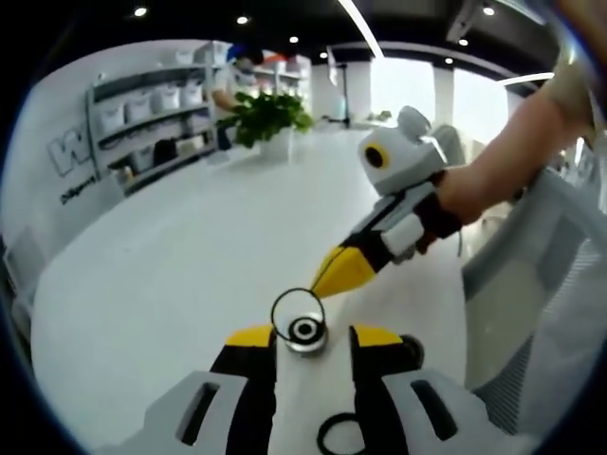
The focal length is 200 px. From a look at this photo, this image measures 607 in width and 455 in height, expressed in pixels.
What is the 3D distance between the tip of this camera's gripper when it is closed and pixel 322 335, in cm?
5.2

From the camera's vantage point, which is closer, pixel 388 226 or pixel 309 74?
pixel 388 226

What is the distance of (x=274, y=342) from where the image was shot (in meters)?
0.088

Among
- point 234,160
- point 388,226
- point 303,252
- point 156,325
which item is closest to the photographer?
point 388,226

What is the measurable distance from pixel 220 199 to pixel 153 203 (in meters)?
0.306

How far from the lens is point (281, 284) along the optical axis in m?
0.234

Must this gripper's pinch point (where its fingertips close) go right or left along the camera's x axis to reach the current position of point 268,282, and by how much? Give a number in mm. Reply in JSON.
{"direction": "left", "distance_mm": 53}

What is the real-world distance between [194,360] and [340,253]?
0.587ft

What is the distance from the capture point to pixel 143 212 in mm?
469

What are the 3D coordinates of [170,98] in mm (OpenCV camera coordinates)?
(-1397, -1355, 1309)

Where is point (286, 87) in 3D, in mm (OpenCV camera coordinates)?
(-442, -2847, 3182)

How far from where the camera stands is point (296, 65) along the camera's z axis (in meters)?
3.134

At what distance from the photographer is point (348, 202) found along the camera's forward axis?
0.402 meters

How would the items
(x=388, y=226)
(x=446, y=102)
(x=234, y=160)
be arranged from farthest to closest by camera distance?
(x=446, y=102), (x=234, y=160), (x=388, y=226)

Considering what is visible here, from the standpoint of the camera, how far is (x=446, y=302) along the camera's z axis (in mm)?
185

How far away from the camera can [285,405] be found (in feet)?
0.390

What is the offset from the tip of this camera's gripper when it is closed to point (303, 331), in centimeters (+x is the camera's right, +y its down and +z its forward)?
(-0.9, 2.7, 4.6)

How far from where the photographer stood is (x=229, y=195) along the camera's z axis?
19.04 inches

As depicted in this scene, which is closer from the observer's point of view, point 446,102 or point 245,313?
point 245,313

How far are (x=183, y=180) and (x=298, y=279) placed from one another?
2.413ft

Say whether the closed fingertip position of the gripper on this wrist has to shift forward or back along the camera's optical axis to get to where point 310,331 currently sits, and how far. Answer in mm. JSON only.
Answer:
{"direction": "forward", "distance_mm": 46}

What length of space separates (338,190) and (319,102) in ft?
16.378

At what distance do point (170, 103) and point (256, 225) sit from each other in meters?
2.090

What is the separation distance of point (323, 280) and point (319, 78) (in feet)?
18.036

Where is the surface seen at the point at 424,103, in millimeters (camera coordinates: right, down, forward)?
(2783, -3132, 3544)

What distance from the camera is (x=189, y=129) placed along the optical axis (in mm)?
2055

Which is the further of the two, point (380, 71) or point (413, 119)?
point (380, 71)
